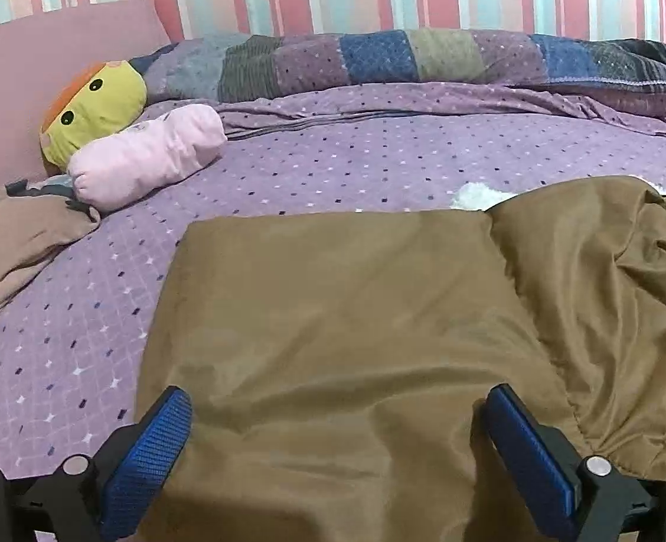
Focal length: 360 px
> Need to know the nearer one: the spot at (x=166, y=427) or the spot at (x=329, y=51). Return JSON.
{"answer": "spot at (x=166, y=427)"}
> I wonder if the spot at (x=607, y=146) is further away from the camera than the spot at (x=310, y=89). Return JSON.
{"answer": false}
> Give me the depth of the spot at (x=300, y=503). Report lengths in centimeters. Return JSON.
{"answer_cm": 8.8}
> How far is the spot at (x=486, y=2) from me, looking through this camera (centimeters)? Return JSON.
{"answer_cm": 93.3}
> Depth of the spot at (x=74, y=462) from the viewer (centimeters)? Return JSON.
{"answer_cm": 5.9}
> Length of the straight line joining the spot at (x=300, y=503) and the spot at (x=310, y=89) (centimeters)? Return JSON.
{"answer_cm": 84.1}
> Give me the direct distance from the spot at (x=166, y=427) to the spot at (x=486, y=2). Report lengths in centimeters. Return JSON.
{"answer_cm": 143.6}
